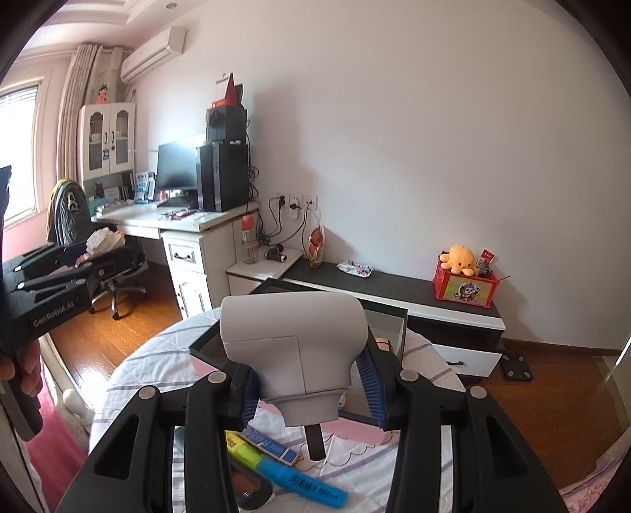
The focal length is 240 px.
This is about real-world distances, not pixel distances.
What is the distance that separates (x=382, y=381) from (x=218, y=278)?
125.0cm

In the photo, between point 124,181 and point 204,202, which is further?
point 124,181

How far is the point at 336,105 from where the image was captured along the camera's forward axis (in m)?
1.091

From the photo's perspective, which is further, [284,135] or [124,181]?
[124,181]

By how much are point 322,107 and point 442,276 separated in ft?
3.605

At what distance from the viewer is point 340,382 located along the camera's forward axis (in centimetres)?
8.4

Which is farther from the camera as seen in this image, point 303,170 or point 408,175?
point 303,170

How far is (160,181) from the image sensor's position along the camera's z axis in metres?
1.474

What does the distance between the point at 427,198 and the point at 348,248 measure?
0.540 metres

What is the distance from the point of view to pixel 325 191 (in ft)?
4.300

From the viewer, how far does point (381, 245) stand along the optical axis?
4.362 feet

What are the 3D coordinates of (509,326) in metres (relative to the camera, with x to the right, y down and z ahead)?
(1.337, 0.376, 1.203)

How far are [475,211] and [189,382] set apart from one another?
1.398m

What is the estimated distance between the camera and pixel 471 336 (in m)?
0.988

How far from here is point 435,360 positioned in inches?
14.07

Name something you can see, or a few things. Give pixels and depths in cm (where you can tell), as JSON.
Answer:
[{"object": "blue eraser", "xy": [272, 448], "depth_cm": 22.0}, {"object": "small hair dryer", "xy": [294, 347], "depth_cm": 8.3}, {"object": "yellow highlighter", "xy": [243, 454], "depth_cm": 20.7}, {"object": "blue highlighter", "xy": [304, 483]}]

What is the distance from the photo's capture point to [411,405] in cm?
6.0

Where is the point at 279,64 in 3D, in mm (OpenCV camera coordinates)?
(-190, -1233, 1064)
